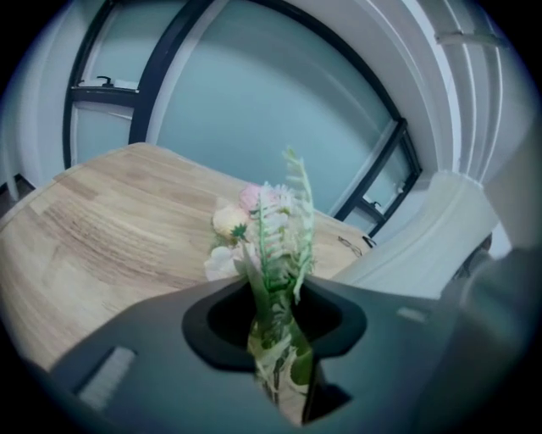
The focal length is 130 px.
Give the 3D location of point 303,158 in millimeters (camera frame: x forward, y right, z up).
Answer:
(847, 217, 384)

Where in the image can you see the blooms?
(255, 211)

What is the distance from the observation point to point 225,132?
25.73 inches

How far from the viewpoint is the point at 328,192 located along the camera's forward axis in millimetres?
1068

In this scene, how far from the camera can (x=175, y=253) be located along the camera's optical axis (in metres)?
0.148

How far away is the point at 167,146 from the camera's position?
0.600 metres

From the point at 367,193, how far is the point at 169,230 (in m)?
1.565

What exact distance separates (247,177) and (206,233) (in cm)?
70.2

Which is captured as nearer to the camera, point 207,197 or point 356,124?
point 207,197

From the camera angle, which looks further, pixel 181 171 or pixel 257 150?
pixel 257 150

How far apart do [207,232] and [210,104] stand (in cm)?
76.0

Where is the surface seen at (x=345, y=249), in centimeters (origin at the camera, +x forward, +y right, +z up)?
(44.9, 28.5, -14.1)

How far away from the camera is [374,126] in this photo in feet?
2.546

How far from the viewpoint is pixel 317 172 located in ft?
3.055

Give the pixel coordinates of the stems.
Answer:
(275, 340)

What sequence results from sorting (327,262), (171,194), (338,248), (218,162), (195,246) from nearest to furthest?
(195,246) < (171,194) < (327,262) < (338,248) < (218,162)

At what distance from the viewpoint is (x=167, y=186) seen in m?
0.236

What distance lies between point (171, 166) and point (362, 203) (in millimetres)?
1478

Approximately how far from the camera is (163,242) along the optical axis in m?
0.147
